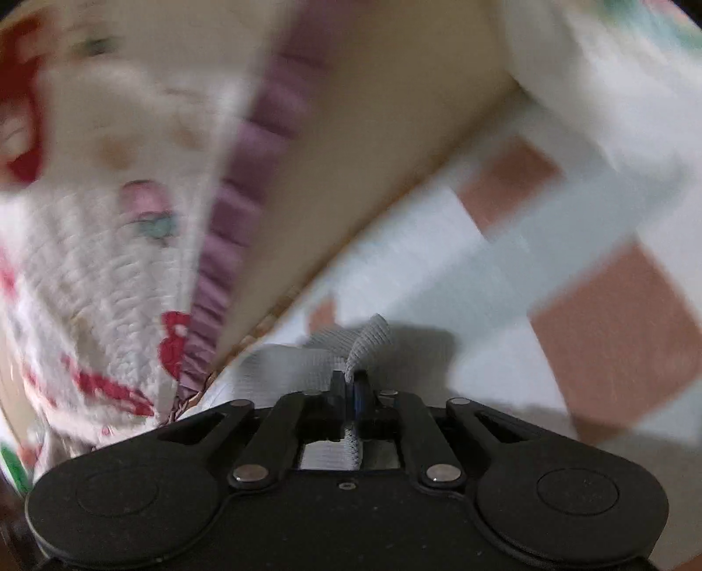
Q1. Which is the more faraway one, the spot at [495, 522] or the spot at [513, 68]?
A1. the spot at [513, 68]

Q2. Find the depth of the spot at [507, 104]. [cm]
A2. approximately 21.3 centimetres

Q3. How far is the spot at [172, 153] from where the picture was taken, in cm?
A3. approximately 24.5 centimetres

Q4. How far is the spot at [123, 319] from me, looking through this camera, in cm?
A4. approximately 40.2 centimetres

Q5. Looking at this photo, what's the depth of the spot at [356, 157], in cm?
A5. approximately 25.9 centimetres

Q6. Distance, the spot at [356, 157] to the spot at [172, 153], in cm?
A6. approximately 17.0 centimetres

